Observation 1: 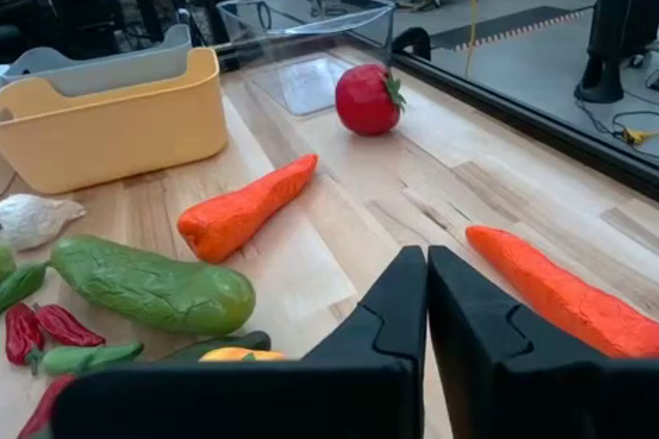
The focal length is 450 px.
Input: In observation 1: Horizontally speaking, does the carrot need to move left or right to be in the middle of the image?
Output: left
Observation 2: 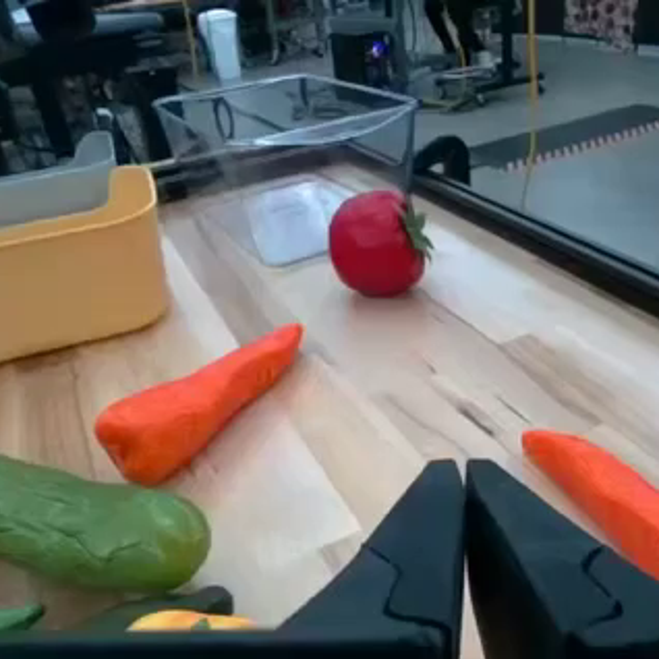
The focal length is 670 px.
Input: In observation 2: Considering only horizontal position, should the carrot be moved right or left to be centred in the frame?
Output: right
